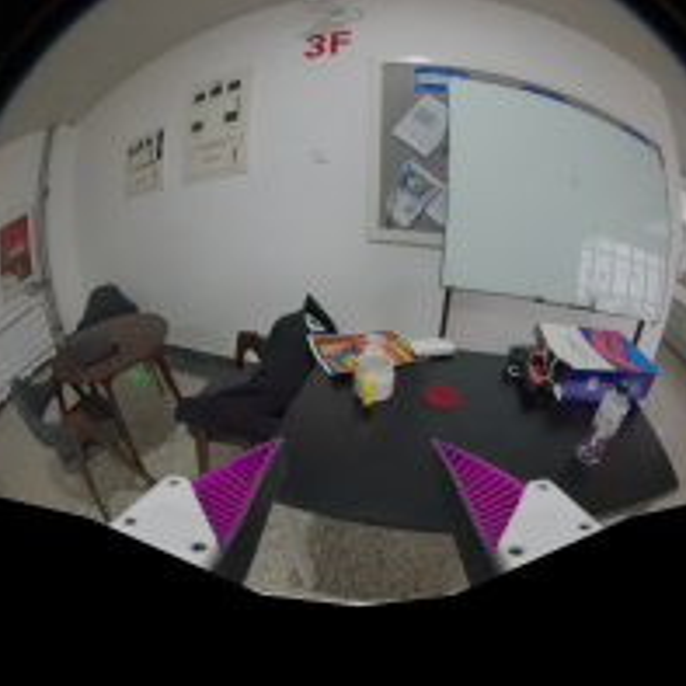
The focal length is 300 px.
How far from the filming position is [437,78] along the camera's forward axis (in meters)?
1.01

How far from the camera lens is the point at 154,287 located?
210.1cm

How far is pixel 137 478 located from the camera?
1.22m

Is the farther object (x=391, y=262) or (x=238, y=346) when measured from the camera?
(x=391, y=262)

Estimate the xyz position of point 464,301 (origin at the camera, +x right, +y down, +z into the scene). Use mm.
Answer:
(645, -219, 1518)

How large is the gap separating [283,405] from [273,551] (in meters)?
0.67

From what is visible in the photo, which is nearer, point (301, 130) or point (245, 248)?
point (301, 130)

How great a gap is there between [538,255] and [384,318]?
928 mm

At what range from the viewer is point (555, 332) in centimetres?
78.4

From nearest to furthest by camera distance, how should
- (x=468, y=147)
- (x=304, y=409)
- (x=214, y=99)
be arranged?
(x=304, y=409), (x=468, y=147), (x=214, y=99)

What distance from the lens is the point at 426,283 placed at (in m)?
1.55

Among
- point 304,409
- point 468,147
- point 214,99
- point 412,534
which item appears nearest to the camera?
point 304,409

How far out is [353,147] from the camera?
4.349 ft

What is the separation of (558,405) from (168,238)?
238.0cm

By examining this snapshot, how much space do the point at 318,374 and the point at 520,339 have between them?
130.7cm

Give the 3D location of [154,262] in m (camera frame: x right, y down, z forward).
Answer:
(-1.481, -0.603, 1.987)

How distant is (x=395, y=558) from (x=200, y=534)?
1248mm

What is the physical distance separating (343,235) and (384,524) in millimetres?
1433

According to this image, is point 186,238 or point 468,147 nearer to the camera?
point 468,147

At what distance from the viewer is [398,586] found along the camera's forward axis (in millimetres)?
861

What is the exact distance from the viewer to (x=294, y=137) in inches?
53.52

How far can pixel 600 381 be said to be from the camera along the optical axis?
59.1cm

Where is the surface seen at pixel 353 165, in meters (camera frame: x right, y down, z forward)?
(0.044, -0.906, 1.370)
